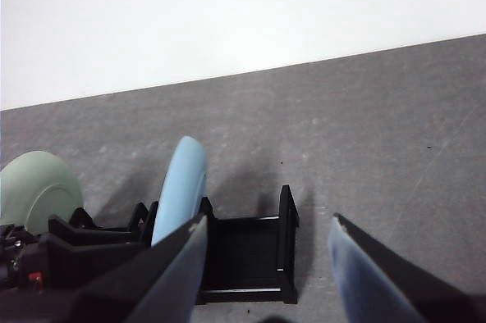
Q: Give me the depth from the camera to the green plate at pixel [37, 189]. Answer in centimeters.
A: 44.2 cm
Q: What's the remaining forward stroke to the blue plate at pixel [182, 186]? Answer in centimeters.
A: 21.0 cm
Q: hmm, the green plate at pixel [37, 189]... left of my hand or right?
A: left
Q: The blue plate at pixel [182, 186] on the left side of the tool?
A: yes
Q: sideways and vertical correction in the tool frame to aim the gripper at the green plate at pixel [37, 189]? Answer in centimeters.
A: left 27.5 cm / down 13.0 cm
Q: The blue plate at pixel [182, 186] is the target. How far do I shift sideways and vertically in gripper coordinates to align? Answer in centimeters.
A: left 8.4 cm / down 9.1 cm
